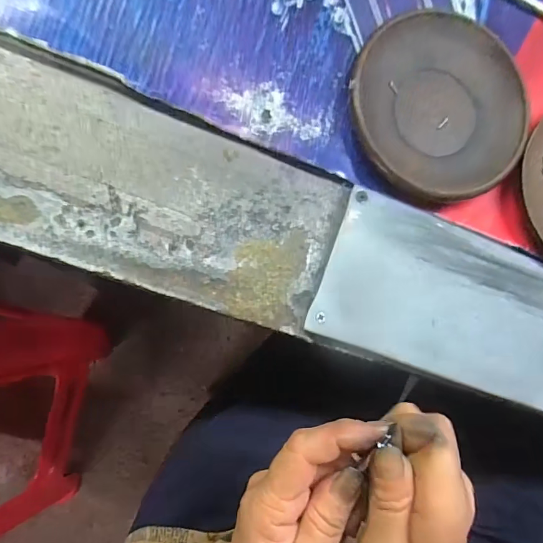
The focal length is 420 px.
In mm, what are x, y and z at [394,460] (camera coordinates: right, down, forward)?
(57, 87, 175)

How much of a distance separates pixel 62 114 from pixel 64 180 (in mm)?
38

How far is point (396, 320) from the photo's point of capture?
25.5 centimetres

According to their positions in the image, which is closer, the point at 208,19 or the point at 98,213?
the point at 98,213

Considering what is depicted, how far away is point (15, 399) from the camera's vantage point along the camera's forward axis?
2.873 ft

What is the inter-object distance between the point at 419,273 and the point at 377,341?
50 millimetres

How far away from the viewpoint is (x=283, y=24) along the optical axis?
291mm

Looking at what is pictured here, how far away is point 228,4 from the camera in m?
0.289

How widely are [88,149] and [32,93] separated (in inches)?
1.58

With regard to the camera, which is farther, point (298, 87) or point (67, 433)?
point (67, 433)

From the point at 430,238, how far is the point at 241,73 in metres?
0.152

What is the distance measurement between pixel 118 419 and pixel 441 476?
2.681 feet

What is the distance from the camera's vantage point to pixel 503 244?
0.904 ft

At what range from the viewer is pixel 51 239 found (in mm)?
246

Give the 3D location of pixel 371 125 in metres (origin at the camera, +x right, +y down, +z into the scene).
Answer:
(0.063, -0.084, 0.279)

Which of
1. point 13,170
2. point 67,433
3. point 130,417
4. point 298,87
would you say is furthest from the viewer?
point 130,417

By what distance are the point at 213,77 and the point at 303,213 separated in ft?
0.313

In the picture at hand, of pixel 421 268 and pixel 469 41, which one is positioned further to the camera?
pixel 469 41

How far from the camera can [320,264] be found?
0.864ft

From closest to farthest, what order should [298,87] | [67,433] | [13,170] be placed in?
1. [13,170]
2. [298,87]
3. [67,433]

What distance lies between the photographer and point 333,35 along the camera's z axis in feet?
0.959

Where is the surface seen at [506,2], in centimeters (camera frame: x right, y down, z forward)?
(15.9, -17.3, 31.8)

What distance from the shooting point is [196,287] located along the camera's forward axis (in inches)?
9.86
